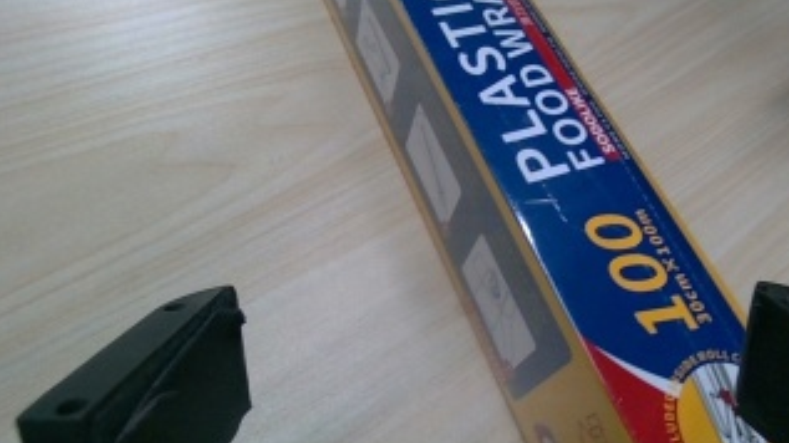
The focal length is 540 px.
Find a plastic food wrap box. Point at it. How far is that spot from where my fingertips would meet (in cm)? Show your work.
Where the fingertips would meet: pixel (484, 307), depth ≈ 11.4 cm
Plastic food wrap box: pixel (598, 299), depth ≈ 13.1 cm
Forward = object depth - fingertip depth = 13.1 - 11.4 = 1.7 cm
Right of the fingertips ≈ 2.9 cm
Down from the fingertips ≈ -0.1 cm
Total distance = sqrt(forward^2 + right^2 + down^2) = sqrt(1.7^2 + 2.9^2 + (-0.1)^2) = 3.4 cm
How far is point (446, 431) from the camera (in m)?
0.16
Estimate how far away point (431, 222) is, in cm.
19.2
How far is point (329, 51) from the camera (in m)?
0.22
